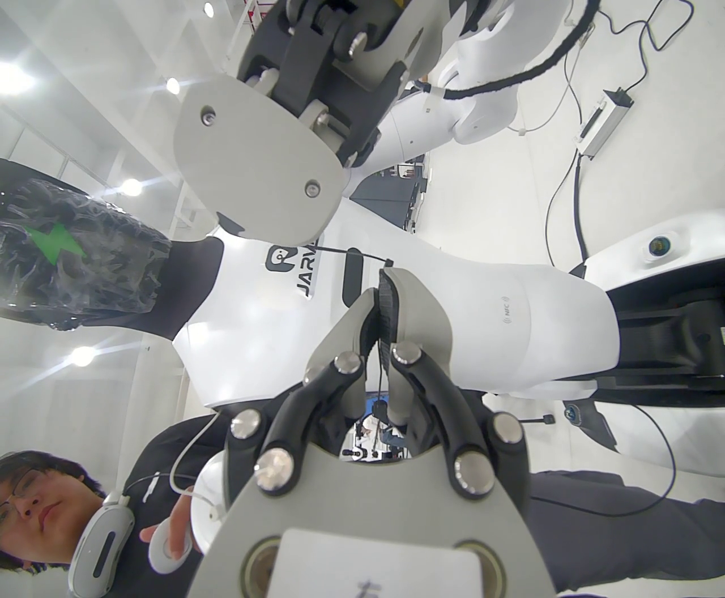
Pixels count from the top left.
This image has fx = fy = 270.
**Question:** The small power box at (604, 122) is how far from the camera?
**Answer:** around 1.12 meters

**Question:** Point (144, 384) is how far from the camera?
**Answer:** around 3.79 meters

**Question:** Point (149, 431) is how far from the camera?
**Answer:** around 3.89 meters

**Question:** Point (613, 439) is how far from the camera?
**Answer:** around 0.71 meters

